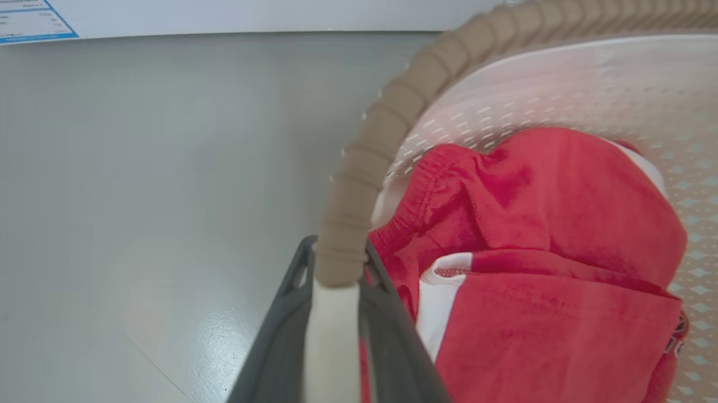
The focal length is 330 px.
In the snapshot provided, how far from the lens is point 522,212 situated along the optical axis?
14.3 centimetres

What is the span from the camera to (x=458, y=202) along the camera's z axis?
0.15 m

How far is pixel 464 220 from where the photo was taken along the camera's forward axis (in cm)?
14.6

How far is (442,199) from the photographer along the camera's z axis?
14.5cm

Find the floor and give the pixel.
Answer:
[216, 340]
